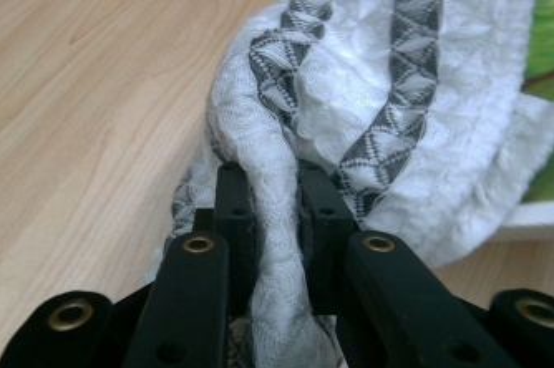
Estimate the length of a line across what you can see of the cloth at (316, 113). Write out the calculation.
Actual size ≈ 11.0 cm
Endpoints: (238, 31), (455, 259)
Size in pixels = √((455 − 238)² + (259 − 31)²) = 315 px
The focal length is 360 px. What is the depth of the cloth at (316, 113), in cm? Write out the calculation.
Depth = focal length × actual size ÷ size in pixels = 360 × 11.0 ÷ 315 = 12.6 cm
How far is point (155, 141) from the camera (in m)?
0.209
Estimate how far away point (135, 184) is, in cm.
19.9
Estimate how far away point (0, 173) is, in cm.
20.0
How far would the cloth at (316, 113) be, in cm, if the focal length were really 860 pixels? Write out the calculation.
Depth = focal length × actual size ÷ size in pixels = 860 × 11.0 ÷ 315 = 30.0 cm
